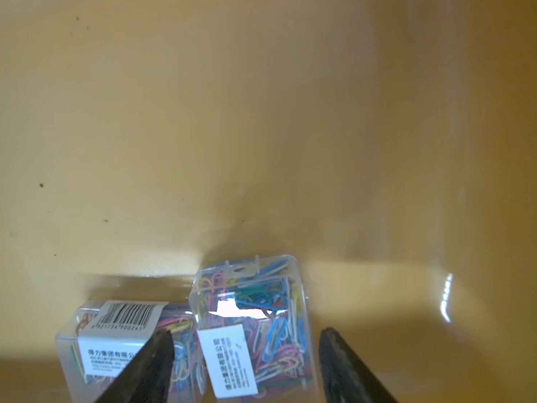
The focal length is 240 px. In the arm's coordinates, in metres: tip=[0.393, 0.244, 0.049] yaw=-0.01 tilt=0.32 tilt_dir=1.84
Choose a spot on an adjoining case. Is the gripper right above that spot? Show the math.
Adjoining case: at (108, 347)
Going straight down, the gripper lands at: (250, 319)
Error right in the image ≈ -0.066 m
Error up in the image ≈ -0.016 m
Image right, in the arm's axes = (cos(yaw), sin(yaw)) = (cos(-0.01), sin(-0.01)) = (1.000, -0.010)
Image up, in the arm's axes = (-sin(yaw), cos(yaw)) = (0.010, 1.000)
Move = error right × image right + error up × image up = -0.066 × (1.000, -0.010) + (-0.016) × (0.010, 1.000) = (-0.066, -0.015) m
Target = tip + move = (0.393, 0.244) + (-0.066, -0.015) = (0.327, 0.229) m
Distance to move = √((-0.066)² + (-0.015)²) = 0.068 m
Lined up (within 0.02 m)? 0.068 ≥ 0.02, so no
